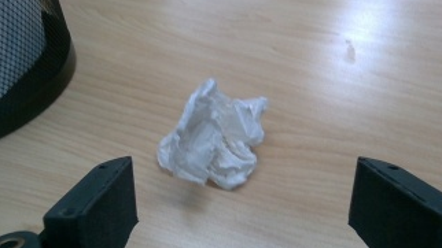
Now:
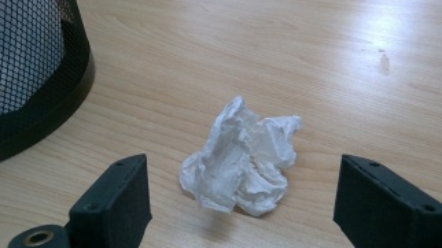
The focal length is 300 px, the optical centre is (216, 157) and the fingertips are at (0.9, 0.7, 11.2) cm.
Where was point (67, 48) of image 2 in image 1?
[49, 38]
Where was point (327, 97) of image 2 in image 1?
[296, 84]
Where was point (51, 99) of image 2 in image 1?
[33, 85]
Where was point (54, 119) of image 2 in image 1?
[36, 106]
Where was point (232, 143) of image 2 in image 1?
[205, 120]
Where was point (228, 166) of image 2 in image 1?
[202, 142]
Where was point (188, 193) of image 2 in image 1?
[166, 170]
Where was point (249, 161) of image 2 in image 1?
[221, 139]
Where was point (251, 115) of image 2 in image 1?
[223, 98]
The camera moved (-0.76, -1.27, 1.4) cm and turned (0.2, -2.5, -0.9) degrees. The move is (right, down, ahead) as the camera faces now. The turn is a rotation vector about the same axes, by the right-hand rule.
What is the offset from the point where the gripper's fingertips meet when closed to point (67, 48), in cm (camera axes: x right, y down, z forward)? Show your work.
In image 1: (49, 38)
Lens distortion: small
Corrected for the turn = (49, 38) rotated by (-0.2, 2.5, 0.9) degrees = (68, 39)
Shift in y = 39 - 48 = -9 px, too small to triangulate
Depth by eye ≈ 23.9 cm
Right of the camera ≈ -12.0 cm
Down from the camera ≈ -8.8 cm
Offset = (right, down, depth) - fingertips = (-12.0, -8.8, 23.9) - (0.9, 0.7, 11.2) = (-12.9, -9.5, 12.7) cm
Between the fingers? no
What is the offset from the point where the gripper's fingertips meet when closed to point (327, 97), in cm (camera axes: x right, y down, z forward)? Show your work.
In image 1: (296, 84)
Lens distortion: small
Corrected for the turn = (296, 84) rotated by (-0.2, 2.5, 0.9) degrees = (311, 86)
Shift in x = 311 - 327 = -16 px
Pixels from centre = 311 - 216 = 95 px
Depth = (focal length × move right - pixels from centre × move ahead) / shift = (300 × (-0.76) - 95 × 1.4) / (-16) = (-228 - 133) / (-16) = -361 / (-16) = 22.6 cm
Right of the camera = (x - centre x) × depth / focal length = (327 - 216) × 22.6 / 300 = 8.4 cm
Down from the camera = (y - centre y) × depth / focal length = (97 - 157) × 22.6 / 300 = -4.5 cm
Offset = (right, down, depth) - fingertips = (8.4, -4.5, 22.6) - (0.9, 0.7, 11.2) = (7.5, -5.2, 11.4) cm
Between the fingers? no
